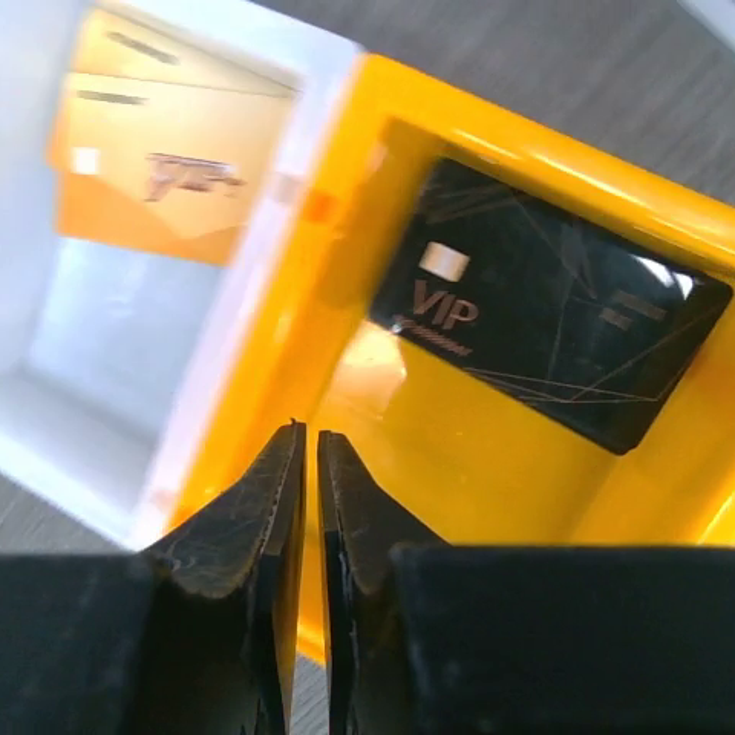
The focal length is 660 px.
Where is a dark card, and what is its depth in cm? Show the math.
Pixel: (561, 313)
Opposite edges: (404, 236), (681, 374)
Size in pixels = sqrt((681 - 404)**2 + (374 - 236)**2) = 309 px
Real size ~ 8.8 cm
Distance from the camera = focal length * real size / size in pixels = 660 * 8.8 / 309 = 18.8 cm
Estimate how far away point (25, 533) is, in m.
0.299
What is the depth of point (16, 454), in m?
0.236
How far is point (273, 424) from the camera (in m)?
0.191
